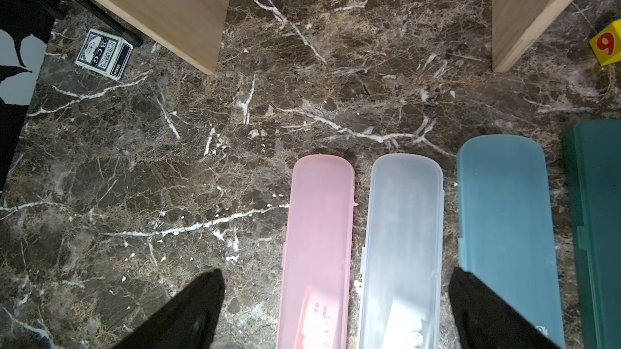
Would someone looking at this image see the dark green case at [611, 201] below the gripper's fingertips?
no
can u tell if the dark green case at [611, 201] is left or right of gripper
right
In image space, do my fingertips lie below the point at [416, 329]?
no
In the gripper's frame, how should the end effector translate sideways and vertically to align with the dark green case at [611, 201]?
23.9cm to the right and 4.2cm down
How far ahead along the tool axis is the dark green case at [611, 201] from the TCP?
10.1cm
